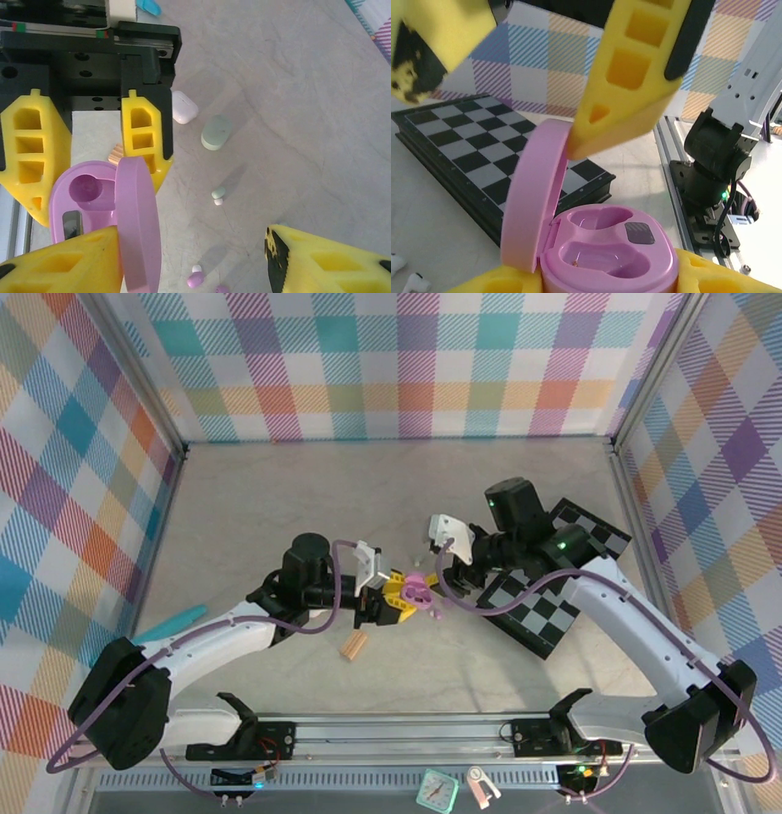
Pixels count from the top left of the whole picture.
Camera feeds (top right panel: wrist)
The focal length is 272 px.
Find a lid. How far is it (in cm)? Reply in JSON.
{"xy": [532, 200], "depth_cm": 6.3}
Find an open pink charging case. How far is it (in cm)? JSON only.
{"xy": [612, 265], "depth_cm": 7.3}
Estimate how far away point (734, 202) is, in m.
0.474
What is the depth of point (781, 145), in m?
0.681
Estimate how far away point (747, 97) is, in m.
0.333
